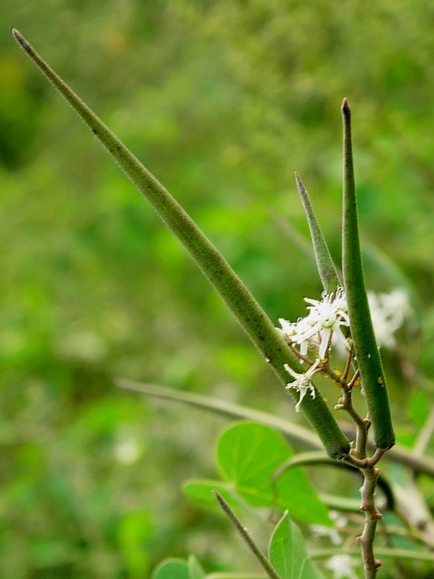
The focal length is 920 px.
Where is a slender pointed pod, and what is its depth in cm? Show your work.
Position in the image: (204, 261)
Edges: (15, 29), (348, 450)
Span in pixels = √((348 - 15)² + (450 - 29)²) = 537 px
Physical span ≈ 8.0 cm
Depth = focal length × physical span / span in pixels = 920 × 8.0 / 537 = 13.7 cm
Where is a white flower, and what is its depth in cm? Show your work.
Position in the image: (319, 323)
Edges: (297, 343), (344, 299)
Span in pixels = √((344 - 297)² + (343 - 299)²) = 64 px
Physical span ≈ 1.1 cm
Depth = focal length × physical span / span in pixels = 920 × 1.1 / 64 = 15.8 cm
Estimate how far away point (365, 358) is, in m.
0.133
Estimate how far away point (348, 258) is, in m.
0.129
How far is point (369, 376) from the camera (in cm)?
13.4
